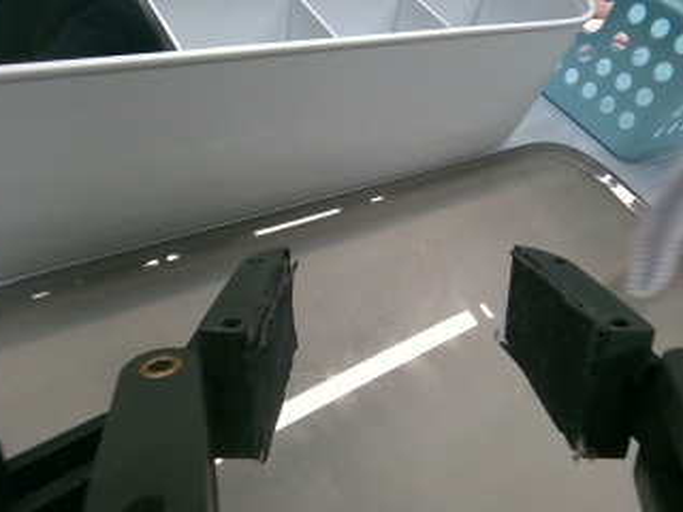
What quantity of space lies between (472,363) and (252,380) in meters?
0.11

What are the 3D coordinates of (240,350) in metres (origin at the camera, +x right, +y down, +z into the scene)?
(-0.016, 0.015, 0.072)

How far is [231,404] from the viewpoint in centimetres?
7.5

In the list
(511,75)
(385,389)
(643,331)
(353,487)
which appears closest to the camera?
(643,331)

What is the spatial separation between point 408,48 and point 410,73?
1.2cm

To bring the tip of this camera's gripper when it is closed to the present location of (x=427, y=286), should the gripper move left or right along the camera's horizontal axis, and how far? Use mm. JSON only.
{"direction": "right", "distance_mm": 22}

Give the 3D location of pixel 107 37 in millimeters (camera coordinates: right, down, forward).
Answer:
(-70, -66, 139)

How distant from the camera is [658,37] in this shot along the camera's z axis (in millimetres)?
234

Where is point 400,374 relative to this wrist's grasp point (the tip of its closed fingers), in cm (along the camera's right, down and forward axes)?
(0.8, 3.3, 4.5)

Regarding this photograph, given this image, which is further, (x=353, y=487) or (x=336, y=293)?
(x=336, y=293)

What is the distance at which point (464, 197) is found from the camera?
0.22 meters

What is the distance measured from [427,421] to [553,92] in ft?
0.80

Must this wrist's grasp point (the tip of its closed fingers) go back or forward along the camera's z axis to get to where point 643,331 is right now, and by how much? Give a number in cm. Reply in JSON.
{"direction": "back", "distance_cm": 5.4}

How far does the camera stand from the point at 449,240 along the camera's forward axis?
8.01 inches

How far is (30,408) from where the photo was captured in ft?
0.43

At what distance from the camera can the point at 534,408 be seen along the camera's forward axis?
160mm

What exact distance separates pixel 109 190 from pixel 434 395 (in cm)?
12.2

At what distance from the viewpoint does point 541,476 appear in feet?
0.48

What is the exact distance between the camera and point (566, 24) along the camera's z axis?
0.608ft

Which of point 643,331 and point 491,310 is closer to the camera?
point 643,331

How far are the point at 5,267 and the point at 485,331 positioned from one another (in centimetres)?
16.4

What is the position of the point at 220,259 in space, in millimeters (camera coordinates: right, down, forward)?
(-45, 1, 173)

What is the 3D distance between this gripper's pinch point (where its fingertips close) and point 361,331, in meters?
0.06

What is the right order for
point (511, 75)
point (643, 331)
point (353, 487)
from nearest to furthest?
point (643, 331) < point (353, 487) < point (511, 75)

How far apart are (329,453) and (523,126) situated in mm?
227

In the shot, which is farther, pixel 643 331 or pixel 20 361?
pixel 20 361

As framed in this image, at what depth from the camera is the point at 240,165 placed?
157mm
